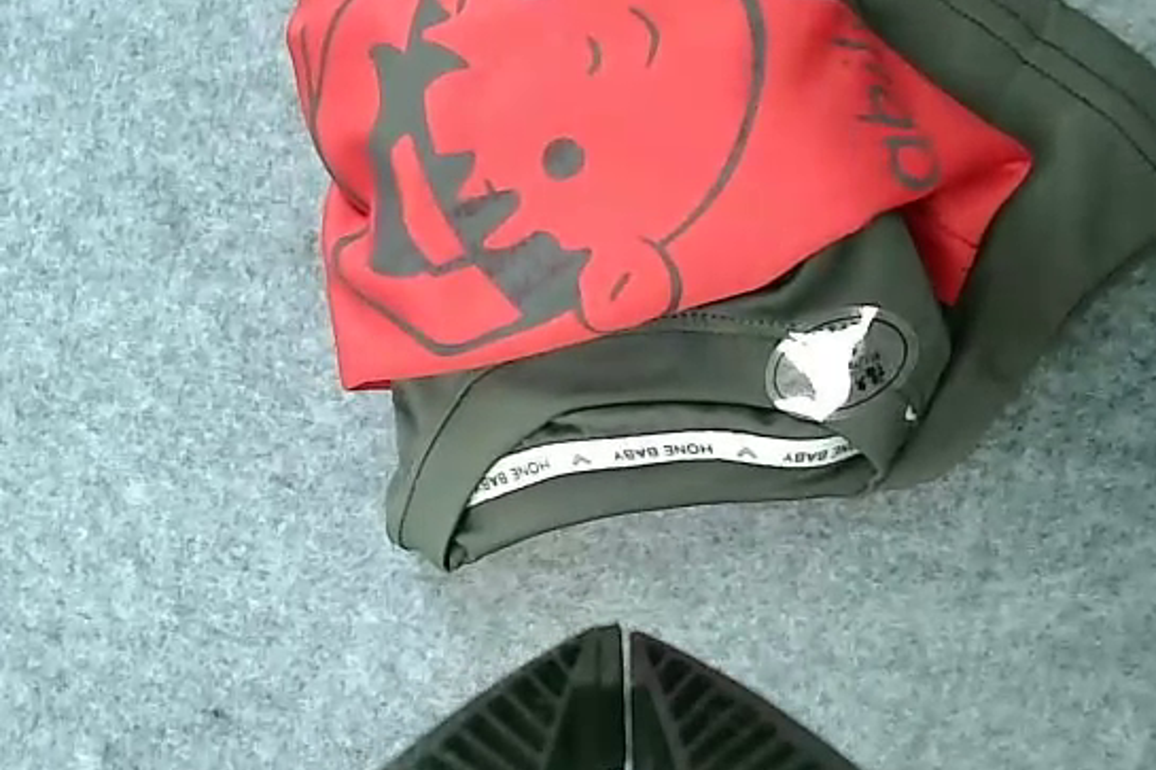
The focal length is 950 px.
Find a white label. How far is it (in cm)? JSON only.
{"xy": [548, 461], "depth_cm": 25.3}
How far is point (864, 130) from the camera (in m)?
0.205
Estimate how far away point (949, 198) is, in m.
0.231
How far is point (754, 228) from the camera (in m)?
0.210
